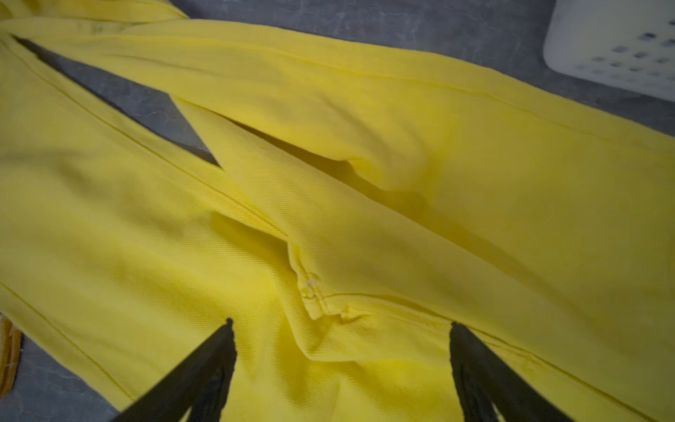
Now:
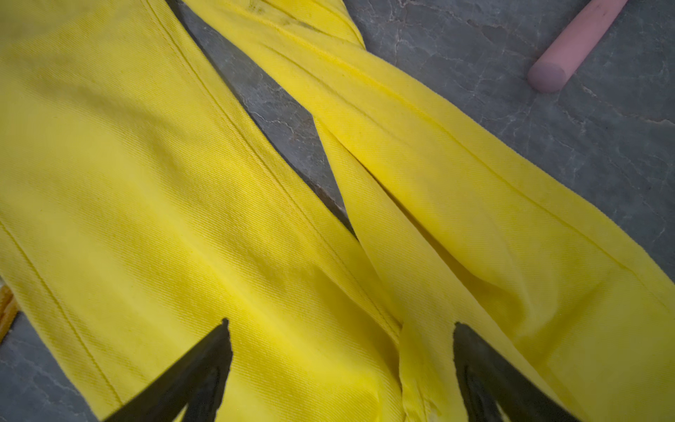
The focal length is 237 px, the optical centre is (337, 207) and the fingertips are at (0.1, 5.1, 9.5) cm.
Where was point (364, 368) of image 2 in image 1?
[267, 276]
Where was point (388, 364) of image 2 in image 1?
[283, 263]
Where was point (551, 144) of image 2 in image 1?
[384, 19]
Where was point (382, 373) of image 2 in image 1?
[276, 273]
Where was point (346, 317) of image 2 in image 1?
[245, 241]
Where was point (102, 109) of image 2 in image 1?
[22, 161]
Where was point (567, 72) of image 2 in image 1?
out of view
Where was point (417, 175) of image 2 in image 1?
[257, 99]
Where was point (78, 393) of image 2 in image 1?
[79, 377]
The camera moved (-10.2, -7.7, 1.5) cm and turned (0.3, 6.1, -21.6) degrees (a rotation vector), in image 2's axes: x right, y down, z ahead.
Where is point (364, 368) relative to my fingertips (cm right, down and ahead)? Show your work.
Same point in image 1: (267, 276)
Lens distortion: small
With the camera's turn undone = (267, 276) rotated by (-0.3, -6.1, 21.6) degrees = (217, 244)
Parallax in x = 217 - 364 = -147 px
Pixels from centre = 217 - 337 = -120 px
Depth = (focal length * move right - pixels from centre * move ahead) / parallax = (237 * (-10.2) - (-120) * 1.5) / (-147) = (-2417.4 - (-180)) / (-147) = -2237.4 / (-147) = 15.2 cm
Right of the camera: about 1.7 cm
Down from the camera: about 9.7 cm
Offset = (right, down, depth) - fingertips = (1.7, 9.7, 15.2) - (0.1, 5.1, 9.5) = (1.6, 4.6, 5.7) cm
Would the fingertips close on that exact spot? no
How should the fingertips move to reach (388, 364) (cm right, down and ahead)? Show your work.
Same point in image 1: (283, 263)
Lens distortion: small
With the camera's turn undone = (283, 263) rotated by (-0.3, -6.1, 21.6) degrees = (238, 237)
Parallax in x = 238 - 388 = -150 px
Pixels from centre = 238 - 337 = -99 px
Depth = (focal length * move right - pixels from centre * move ahead) / parallax = (237 * (-10.2) - (-99) * 1.5) / (-150) = (-2417.4 - (-148.5)) / (-150) = -2268.9 / (-150) = 15.1 cm
Right of the camera: about 3.3 cm
Down from the camera: about 9.4 cm
Offset = (right, down, depth) - fingertips = (3.3, 9.4, 15.1) - (0.1, 5.1, 9.5) = (3.2, 4.3, 5.6) cm
Would the fingertips close on that exact spot? no
